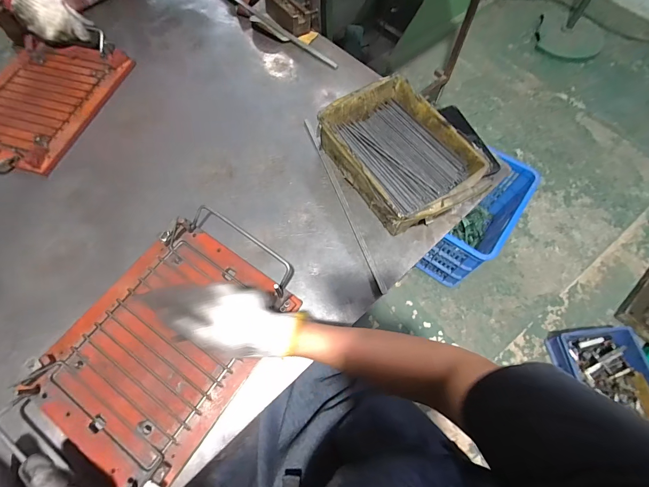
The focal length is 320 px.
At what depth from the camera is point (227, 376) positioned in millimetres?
431

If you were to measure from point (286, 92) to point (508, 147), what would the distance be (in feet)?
4.441

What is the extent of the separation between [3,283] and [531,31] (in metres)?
2.605

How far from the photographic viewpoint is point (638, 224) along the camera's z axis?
4.371ft

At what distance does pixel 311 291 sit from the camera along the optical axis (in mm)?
491

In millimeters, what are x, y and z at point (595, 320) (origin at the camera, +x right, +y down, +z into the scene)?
(966, 275, 1148)

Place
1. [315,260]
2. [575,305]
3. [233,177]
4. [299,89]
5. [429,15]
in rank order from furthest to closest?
[429,15] > [575,305] > [299,89] > [233,177] > [315,260]

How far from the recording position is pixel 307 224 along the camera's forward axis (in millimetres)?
532

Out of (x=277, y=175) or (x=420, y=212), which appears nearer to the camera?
(x=420, y=212)

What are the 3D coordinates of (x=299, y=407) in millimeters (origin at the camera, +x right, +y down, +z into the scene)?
(-43, 280, 552)

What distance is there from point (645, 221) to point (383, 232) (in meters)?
1.464

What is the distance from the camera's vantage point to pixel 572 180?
1.409 meters

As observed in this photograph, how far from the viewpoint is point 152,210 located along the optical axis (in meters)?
0.539

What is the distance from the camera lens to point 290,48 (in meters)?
0.723

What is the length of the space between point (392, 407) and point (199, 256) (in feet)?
1.201

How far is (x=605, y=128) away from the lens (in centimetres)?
151.4

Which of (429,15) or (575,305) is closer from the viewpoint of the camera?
(575,305)

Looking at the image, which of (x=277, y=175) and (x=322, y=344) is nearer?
(x=322, y=344)

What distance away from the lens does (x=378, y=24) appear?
5.980ft

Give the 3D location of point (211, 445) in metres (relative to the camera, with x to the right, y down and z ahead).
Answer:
(-0.145, 0.258, 0.413)

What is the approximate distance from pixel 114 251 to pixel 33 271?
0.115 meters

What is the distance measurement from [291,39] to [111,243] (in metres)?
0.569

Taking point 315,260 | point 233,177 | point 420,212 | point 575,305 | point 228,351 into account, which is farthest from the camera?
point 575,305
